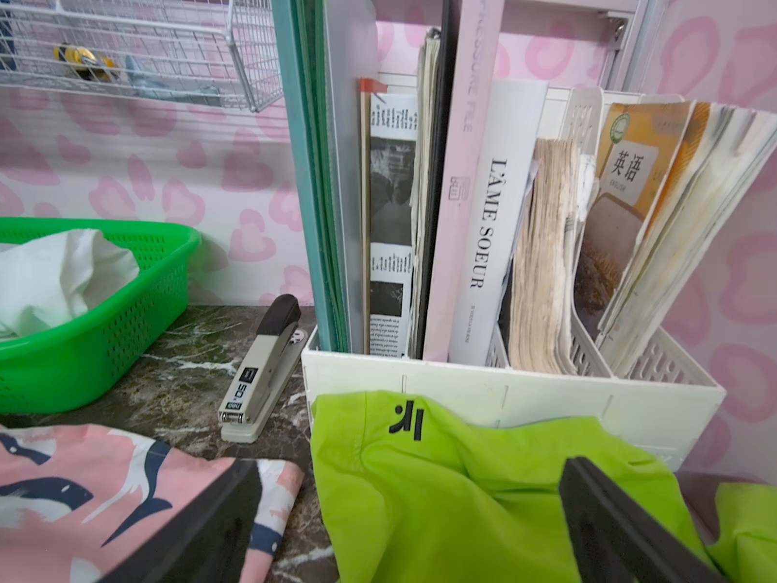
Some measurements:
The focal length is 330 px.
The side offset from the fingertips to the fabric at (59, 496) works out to twenty-six centimetres left.
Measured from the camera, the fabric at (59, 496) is twenty-four centimetres away.
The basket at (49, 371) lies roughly thirty-five centimetres from the fingertips.
